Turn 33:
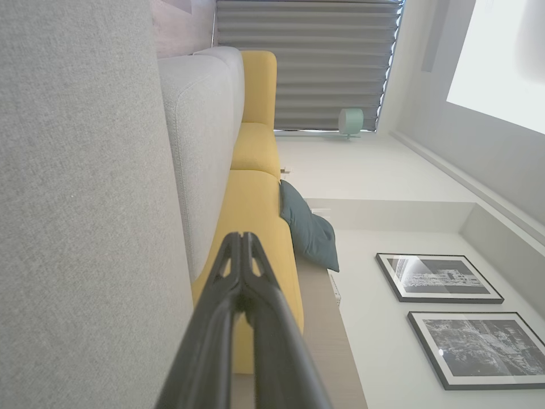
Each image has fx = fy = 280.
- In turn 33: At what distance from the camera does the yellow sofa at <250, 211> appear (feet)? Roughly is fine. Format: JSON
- {"estimate_ft": 4}
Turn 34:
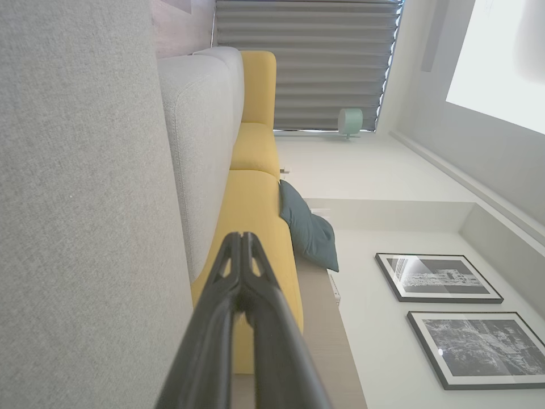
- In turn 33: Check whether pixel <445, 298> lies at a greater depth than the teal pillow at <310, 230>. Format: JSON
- {"estimate": true}
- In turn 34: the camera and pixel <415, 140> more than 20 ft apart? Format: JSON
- {"estimate": false}
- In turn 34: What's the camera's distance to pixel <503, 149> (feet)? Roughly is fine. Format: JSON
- {"estimate_ft": 8}
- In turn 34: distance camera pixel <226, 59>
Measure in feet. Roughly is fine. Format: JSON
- {"estimate_ft": 5}
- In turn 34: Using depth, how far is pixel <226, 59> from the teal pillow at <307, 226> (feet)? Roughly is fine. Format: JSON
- {"estimate_ft": 4}
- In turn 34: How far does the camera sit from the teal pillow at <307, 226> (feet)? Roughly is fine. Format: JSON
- {"estimate_ft": 5}
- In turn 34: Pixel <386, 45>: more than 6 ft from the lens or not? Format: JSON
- {"estimate": true}
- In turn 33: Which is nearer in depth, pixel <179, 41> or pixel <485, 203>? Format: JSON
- {"estimate": "pixel <179, 41>"}
